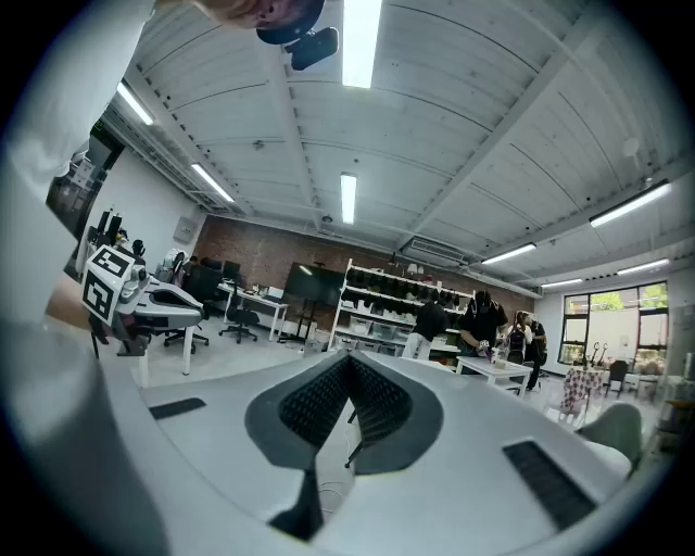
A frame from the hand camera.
Q: From this vantage point, how far off is pixel [291, 180]?
A: ~260 cm
Q: From this vantage point, how far off is pixel [357, 328]?
A: ~306 cm
Q: From this vantage point, how far off is pixel [402, 245]?
A: ~373 cm
Q: From this vantage point, how far off is pixel [408, 318]?
A: ~322 cm
Q: From this vantage point, how far off is pixel [286, 177]?
A: ~253 cm
Q: From this vantage point, how far off is pixel [274, 283]?
A: ~382 cm
Q: Depth reading at pixel [320, 344]?
A: ~286 cm
